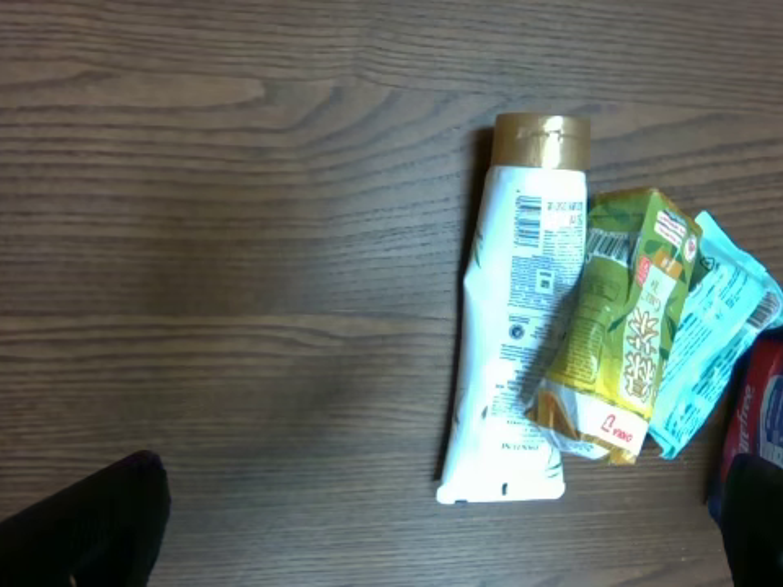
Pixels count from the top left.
The TCP must translate sideways to align with the teal packet, by 0.17 metres right.
The along-axis distance from the fingertips to the white barcode seen at column 529, row 204 works out to 0.18 metres.
From the hand's current position, the white barcode seen at column 529, row 204 is to the right.
The forward distance from the fingertips along the approach axis to the teal packet is 0.19 metres.
